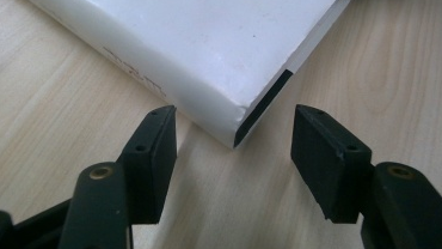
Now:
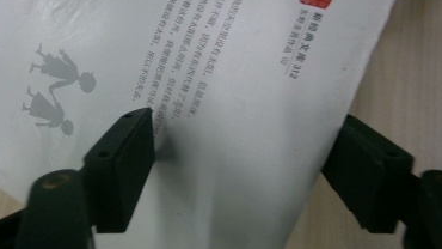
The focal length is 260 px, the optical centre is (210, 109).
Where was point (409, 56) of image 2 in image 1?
out of view
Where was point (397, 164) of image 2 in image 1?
on the gripper
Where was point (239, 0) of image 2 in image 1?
out of view
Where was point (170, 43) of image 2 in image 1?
out of view
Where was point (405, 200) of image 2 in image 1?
on the gripper
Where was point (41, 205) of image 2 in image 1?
on the gripper
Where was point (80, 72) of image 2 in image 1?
out of view
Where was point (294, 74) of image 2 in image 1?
out of view
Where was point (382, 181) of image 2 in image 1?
on the gripper
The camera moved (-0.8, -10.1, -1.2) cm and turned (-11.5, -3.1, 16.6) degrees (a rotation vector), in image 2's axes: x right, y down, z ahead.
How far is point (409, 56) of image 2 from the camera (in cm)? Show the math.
In image 1: out of view, so can't triangulate
Estimated depth ≈ 14.4 cm
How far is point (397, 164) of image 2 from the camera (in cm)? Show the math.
In image 1: it moves with the camera, so can't triangulate
Estimated depth ≈ 6.3 cm
